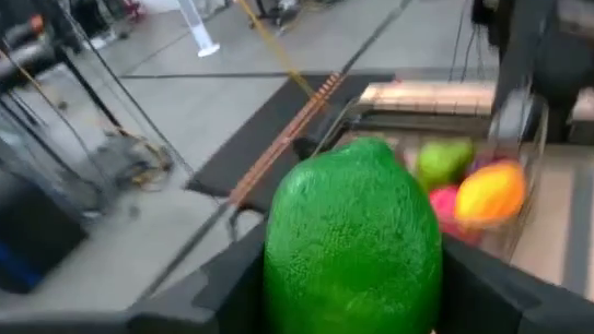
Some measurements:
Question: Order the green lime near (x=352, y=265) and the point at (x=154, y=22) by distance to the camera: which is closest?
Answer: The green lime near (x=352, y=265).

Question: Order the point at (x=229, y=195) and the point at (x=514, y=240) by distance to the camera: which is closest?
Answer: The point at (x=514, y=240).

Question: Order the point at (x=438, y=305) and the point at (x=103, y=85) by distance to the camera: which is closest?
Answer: The point at (x=438, y=305).

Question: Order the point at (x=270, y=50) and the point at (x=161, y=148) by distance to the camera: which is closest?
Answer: The point at (x=161, y=148).

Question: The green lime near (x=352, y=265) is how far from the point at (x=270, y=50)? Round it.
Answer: 4.1 metres.

